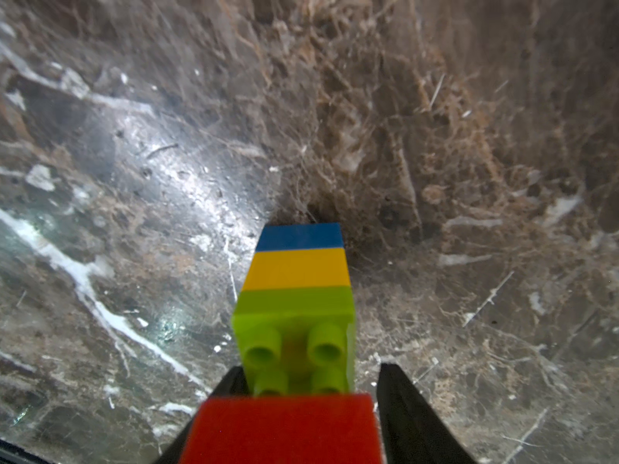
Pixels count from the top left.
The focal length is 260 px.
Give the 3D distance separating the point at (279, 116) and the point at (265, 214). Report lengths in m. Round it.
It comes to 0.04 m.
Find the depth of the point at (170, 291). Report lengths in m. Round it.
0.12 m from the camera.
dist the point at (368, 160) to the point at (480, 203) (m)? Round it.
About 0.05 m, straight-line.
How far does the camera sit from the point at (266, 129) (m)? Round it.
It's roughly 0.09 m from the lens.
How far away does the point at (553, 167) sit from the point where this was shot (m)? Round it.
Approximately 0.10 m.
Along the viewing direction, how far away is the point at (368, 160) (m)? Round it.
0.10 m or so.
